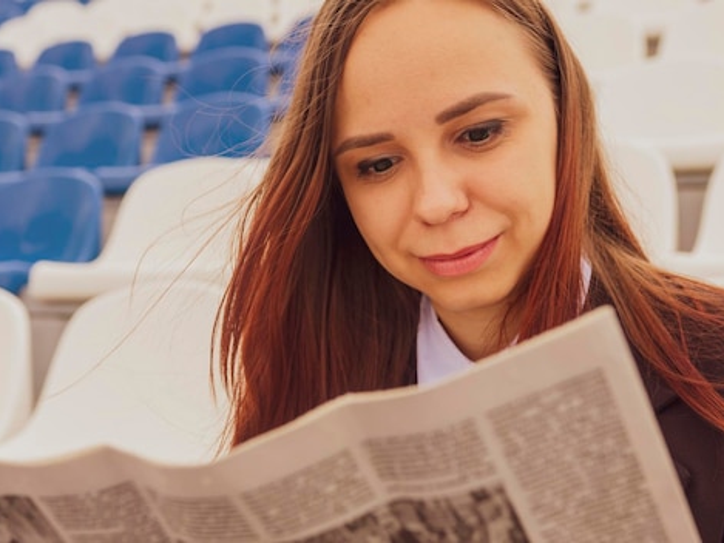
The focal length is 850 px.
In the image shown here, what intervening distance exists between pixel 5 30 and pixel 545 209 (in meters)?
3.57

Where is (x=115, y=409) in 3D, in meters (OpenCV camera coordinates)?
(-0.27, 0.15, 0.92)

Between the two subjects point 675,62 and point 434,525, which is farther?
point 675,62

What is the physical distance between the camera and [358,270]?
0.59 m

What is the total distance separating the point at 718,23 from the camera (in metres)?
1.84

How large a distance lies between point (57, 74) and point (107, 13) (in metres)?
0.99

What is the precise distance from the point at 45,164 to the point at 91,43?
3.83ft

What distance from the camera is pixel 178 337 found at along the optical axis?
0.89m

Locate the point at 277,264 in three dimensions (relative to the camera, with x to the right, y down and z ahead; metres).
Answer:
(-0.05, 0.00, 0.54)

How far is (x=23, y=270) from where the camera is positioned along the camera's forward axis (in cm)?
137

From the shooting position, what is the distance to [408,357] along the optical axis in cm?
57

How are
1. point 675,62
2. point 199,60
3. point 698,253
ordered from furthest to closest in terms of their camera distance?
point 199,60 > point 675,62 > point 698,253

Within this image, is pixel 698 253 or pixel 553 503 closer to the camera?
pixel 553 503

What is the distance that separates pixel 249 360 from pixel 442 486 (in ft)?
0.91

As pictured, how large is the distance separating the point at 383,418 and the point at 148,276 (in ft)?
2.72

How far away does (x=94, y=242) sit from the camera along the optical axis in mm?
1554

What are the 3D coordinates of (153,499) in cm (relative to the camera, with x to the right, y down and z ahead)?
(-8, 9, 33)

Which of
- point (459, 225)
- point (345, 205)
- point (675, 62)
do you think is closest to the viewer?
point (459, 225)

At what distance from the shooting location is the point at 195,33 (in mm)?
3277

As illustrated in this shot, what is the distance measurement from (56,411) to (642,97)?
109cm

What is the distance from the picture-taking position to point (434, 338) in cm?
55

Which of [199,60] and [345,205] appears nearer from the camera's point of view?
[345,205]

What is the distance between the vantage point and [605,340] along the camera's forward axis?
0.88 ft
